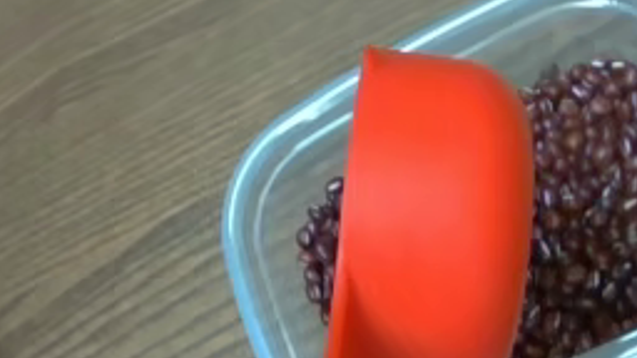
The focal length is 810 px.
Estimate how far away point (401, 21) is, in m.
0.338
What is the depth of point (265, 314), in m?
0.251
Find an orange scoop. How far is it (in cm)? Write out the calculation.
Position in the image: (439, 182)
Edge pixels: (338, 274), (521, 295)
Span in pixels = sqrt((521 - 338)**2 + (295 - 274)**2) = 184 px
Actual span ~ 2.7 cm
Depth = focal length * actual span / span in pixels = 810 * 2.7 / 184 = 11.9 cm
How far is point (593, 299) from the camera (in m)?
0.240
